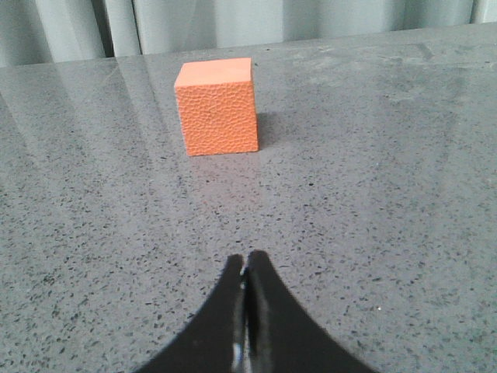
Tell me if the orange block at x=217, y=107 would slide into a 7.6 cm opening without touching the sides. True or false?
true
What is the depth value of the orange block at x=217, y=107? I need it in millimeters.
approximately 292 mm
